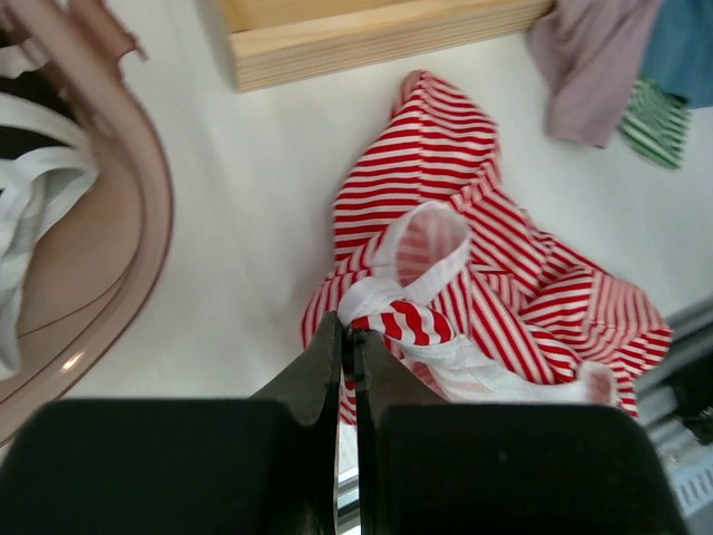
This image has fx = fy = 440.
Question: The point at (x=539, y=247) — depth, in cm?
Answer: I'd say 35.1 cm.

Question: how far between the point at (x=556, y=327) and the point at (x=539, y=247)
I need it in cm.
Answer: Approximately 6.5 cm.

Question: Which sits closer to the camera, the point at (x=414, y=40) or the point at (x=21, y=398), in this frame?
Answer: It's the point at (x=21, y=398).

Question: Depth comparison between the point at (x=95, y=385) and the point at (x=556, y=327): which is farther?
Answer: That would be the point at (x=556, y=327).

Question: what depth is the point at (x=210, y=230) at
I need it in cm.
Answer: 31.8 cm or so.

